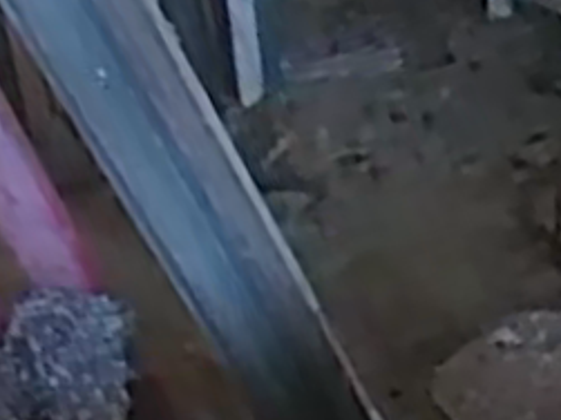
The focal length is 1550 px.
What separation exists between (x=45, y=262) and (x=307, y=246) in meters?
1.013

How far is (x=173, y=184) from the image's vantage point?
3.297 ft

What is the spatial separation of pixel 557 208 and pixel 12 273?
120.1 cm

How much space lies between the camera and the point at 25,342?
122.3 centimetres

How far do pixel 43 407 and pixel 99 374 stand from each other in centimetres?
5.1

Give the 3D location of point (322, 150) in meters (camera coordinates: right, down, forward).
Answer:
(0.068, -0.094, 2.490)

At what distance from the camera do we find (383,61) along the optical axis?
2733 mm

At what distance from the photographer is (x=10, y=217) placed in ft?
3.925

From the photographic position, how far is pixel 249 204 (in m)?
1.021

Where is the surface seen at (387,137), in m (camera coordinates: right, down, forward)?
(0.175, -0.118, 2.541)

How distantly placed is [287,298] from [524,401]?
624 mm

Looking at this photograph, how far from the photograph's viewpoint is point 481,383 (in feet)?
5.401

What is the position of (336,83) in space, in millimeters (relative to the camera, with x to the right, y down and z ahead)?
(99, -223, 2759)

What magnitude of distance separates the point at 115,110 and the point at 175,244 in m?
0.105

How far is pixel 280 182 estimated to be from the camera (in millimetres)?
2384

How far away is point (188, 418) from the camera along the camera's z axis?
171.6cm

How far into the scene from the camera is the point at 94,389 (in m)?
1.195

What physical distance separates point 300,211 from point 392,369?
42.3cm
